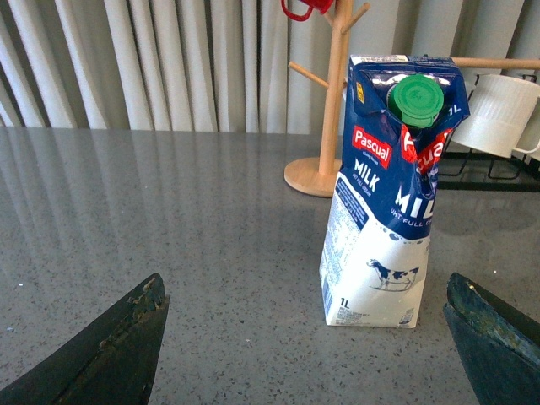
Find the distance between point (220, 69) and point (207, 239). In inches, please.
Roughly 16.2 inches in a straight line.
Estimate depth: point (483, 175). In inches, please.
21.7 inches from the camera.
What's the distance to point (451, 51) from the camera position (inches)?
It's 25.4 inches away.
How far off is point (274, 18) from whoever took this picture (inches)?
Maybe 23.7 inches.
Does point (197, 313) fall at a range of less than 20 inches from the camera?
Yep.
